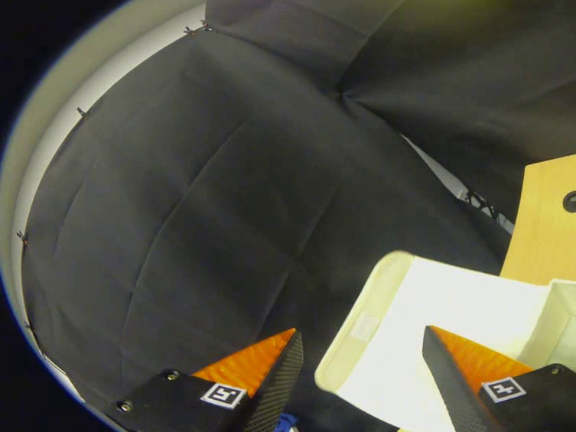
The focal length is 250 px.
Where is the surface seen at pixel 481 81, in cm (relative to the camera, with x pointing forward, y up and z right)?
(36.5, 37.6, 39.7)

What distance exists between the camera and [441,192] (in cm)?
71.8

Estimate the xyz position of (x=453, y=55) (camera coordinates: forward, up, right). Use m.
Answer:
(0.359, 0.435, 0.321)

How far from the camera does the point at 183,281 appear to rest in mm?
608

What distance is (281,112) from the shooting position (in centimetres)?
70.0

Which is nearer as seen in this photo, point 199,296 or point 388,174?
point 199,296

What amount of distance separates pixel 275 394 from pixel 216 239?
0.58m

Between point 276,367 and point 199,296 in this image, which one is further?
point 199,296

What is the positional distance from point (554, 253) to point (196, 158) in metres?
0.88

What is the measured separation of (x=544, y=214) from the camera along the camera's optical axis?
12.70 inches

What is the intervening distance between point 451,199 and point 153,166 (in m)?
0.95

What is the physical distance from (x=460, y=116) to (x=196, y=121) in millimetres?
739

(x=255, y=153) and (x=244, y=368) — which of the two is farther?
(x=255, y=153)

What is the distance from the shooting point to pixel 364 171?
2.304ft

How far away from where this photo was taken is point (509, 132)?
1.365 ft

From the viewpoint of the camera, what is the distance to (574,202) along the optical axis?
0.25 metres

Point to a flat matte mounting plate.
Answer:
(171, 410)

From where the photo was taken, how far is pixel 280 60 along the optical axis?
678 mm
